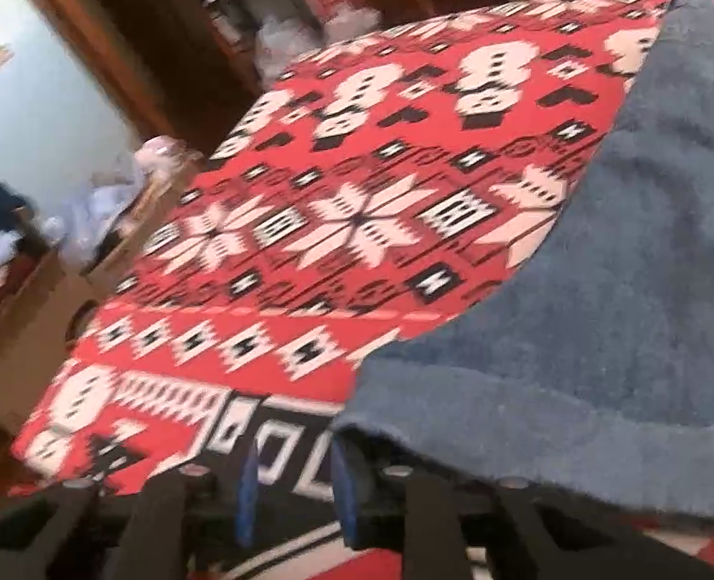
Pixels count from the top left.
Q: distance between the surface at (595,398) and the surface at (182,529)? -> around 6.3 inches
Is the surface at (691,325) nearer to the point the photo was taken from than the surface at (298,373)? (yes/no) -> yes
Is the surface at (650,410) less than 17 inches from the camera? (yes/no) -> yes
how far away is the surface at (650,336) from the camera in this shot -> around 7.3 inches
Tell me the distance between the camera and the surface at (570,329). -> around 7.9 inches
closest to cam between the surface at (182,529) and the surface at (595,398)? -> the surface at (182,529)
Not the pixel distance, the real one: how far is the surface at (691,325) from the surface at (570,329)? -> around 2.1 inches
